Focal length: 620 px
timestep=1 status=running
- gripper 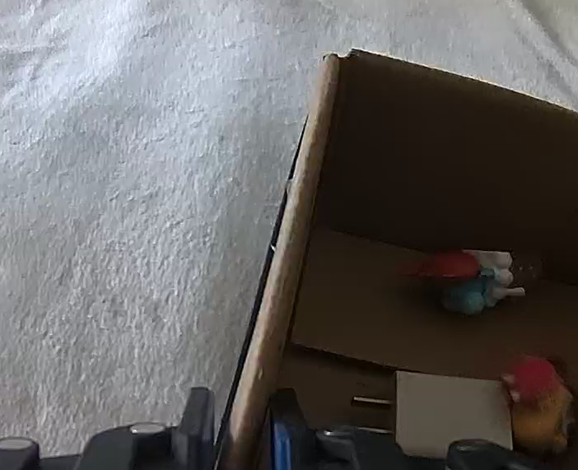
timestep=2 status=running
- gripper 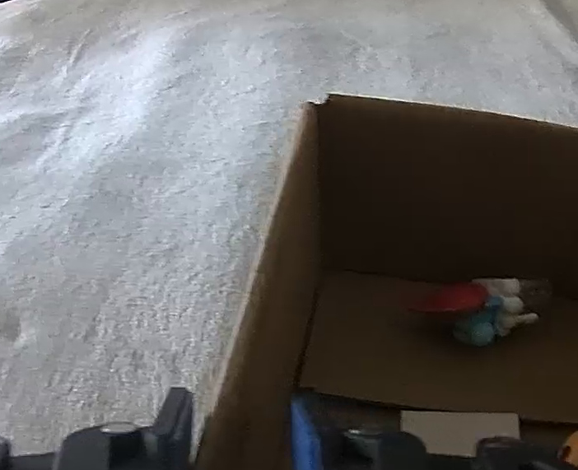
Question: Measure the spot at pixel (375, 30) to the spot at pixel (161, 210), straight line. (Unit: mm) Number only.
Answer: 281

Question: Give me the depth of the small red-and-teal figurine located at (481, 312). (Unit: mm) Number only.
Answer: 234

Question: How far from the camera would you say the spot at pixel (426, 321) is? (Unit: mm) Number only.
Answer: 259

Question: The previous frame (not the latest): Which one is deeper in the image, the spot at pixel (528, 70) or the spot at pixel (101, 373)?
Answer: spot at pixel (528, 70)

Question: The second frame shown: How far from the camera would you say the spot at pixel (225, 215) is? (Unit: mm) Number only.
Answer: 337

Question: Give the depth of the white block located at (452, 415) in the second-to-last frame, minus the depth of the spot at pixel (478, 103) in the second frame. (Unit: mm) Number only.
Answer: -211

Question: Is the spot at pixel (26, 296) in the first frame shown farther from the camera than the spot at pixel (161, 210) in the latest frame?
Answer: No.

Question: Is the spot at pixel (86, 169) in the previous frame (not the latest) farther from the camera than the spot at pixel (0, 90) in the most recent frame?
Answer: No.

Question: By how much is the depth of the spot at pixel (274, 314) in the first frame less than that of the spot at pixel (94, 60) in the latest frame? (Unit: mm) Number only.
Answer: 383

